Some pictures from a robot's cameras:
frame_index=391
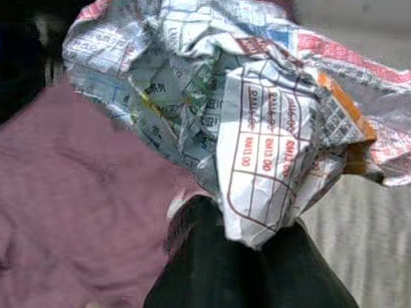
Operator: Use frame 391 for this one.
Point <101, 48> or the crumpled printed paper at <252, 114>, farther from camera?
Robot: point <101, 48>
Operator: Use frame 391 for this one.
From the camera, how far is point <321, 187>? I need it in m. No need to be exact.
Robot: 0.08
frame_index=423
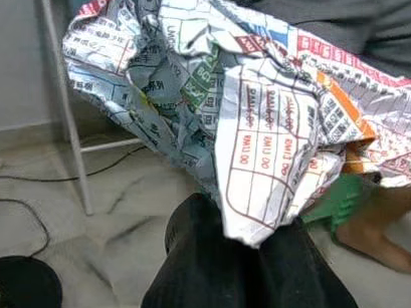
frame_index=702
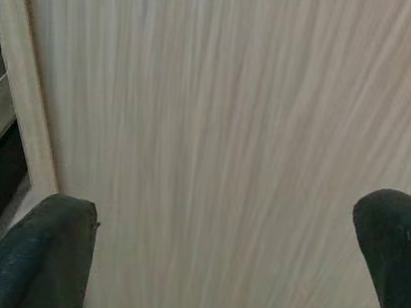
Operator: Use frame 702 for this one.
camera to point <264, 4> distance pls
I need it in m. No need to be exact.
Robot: 0.17
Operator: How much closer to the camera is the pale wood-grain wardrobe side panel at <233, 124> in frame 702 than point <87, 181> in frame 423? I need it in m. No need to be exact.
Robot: 1.01
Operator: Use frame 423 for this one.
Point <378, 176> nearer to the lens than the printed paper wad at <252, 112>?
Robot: No
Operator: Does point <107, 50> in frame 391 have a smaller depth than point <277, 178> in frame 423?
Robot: No
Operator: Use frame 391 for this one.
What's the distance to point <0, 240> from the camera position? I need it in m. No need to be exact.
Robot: 0.49
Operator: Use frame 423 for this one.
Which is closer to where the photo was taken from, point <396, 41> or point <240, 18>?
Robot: point <240, 18>
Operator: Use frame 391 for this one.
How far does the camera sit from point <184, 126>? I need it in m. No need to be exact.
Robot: 0.09
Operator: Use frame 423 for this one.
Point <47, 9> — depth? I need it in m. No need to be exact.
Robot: 1.06
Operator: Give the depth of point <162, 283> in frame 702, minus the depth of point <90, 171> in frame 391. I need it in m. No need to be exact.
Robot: -0.33
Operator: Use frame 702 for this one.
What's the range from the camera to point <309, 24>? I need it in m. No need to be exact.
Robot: 0.18
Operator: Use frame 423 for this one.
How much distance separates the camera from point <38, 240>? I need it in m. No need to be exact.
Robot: 1.03
